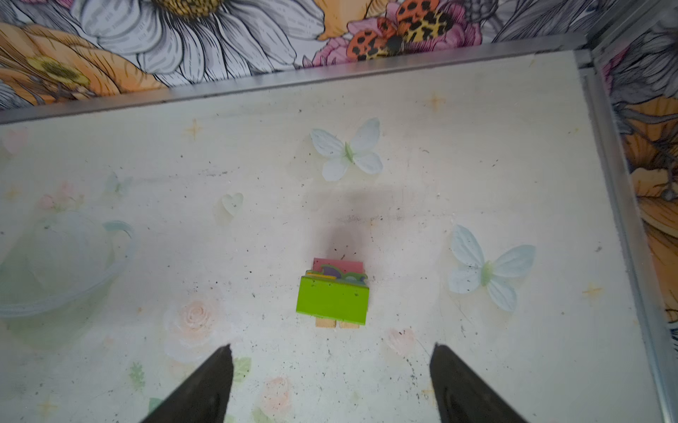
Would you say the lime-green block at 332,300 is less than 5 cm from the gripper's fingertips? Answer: No.
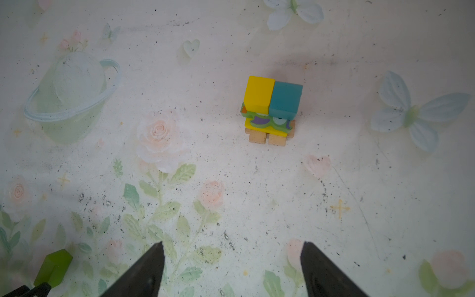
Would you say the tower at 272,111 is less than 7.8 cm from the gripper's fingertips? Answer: No.
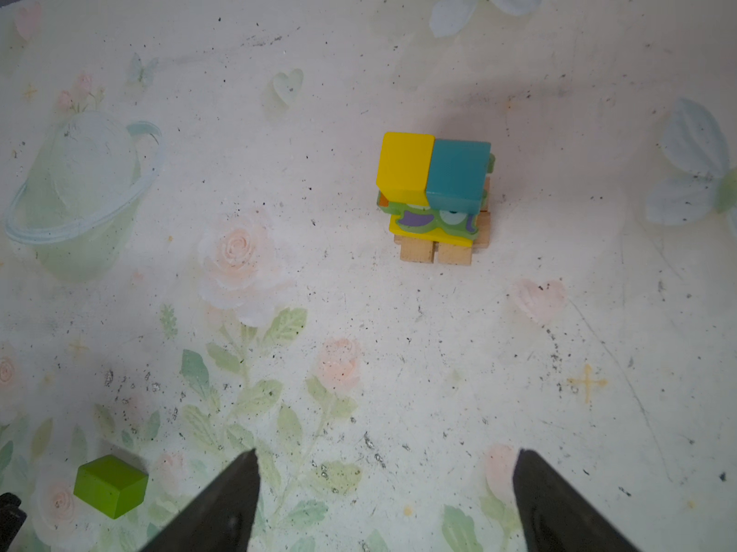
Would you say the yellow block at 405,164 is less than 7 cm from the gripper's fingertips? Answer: No.
